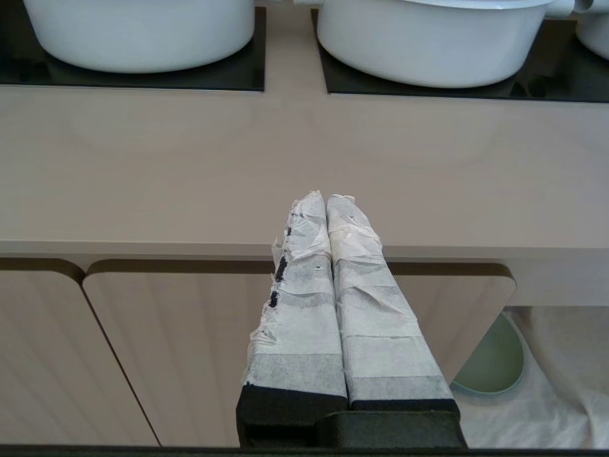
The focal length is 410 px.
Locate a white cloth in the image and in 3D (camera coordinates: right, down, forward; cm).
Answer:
(581, 381), at (50.3, 27.8, 76.3)

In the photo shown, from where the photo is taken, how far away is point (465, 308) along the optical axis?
417mm

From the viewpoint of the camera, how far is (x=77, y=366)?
0.466 metres

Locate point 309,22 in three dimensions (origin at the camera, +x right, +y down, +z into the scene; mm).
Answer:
(9, -359, 726)

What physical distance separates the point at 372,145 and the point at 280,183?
0.128 metres

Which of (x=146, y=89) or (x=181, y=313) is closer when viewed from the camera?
(x=181, y=313)

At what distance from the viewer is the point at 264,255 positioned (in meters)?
0.353

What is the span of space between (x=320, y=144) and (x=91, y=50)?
1.047 feet

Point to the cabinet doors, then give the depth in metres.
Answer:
[74,348], 0.435 metres

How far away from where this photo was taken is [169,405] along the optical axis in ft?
1.796

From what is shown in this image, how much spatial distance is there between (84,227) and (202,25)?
0.315 metres

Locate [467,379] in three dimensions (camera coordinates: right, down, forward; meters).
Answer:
(0.286, 0.265, 0.732)

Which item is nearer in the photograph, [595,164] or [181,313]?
[181,313]

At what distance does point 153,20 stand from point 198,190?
25.0cm

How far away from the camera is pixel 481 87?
596 mm

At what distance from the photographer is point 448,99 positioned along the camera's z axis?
56.3cm

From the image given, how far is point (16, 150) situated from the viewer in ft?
1.365

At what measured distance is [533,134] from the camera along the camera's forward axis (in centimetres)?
51.8

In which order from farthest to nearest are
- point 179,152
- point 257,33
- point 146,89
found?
point 257,33 > point 146,89 > point 179,152
